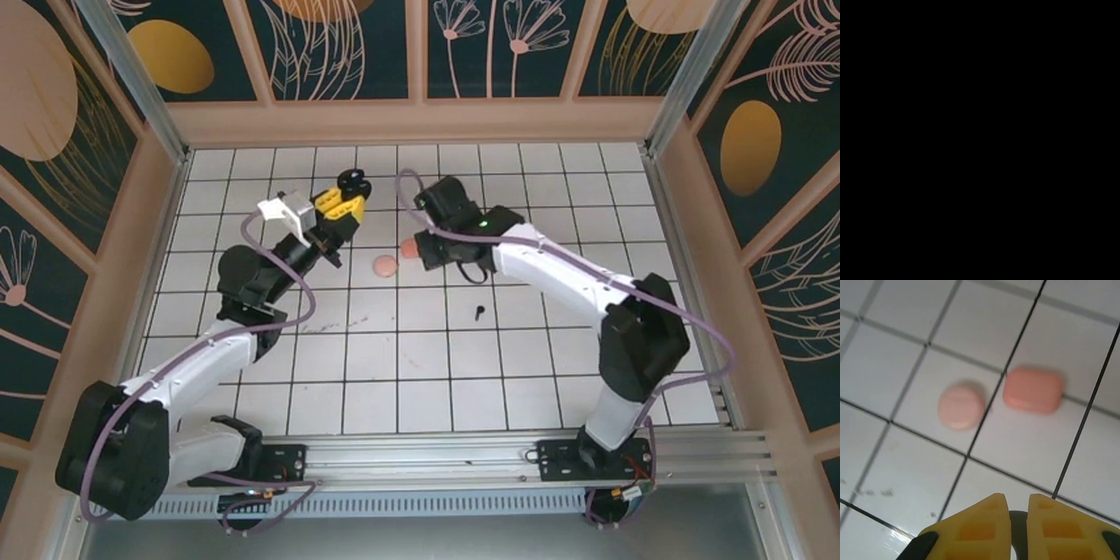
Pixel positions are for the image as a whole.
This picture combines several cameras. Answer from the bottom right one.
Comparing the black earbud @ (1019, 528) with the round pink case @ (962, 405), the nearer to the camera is the black earbud.
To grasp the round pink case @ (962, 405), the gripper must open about 2.0 inches.
